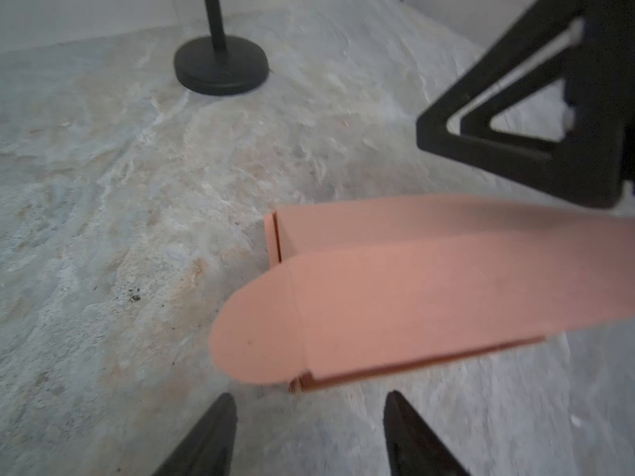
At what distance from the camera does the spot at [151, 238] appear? 8.1 inches
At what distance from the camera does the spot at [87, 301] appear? 6.9 inches
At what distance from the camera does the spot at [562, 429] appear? 6.5 inches
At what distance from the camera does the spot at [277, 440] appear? 5.7 inches
